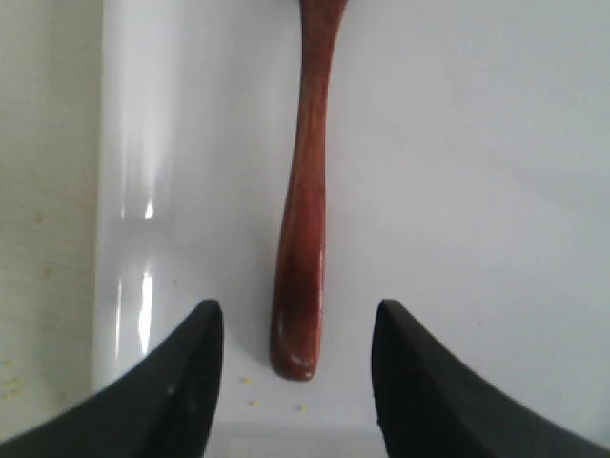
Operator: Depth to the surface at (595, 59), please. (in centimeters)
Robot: 14.6
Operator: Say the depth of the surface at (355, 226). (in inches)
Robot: 5.9
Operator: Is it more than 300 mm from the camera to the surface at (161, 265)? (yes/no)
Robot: no
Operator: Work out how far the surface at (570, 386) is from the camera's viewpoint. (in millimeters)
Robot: 160
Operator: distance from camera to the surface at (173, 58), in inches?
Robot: 5.4
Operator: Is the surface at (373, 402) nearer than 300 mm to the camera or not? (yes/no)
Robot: yes
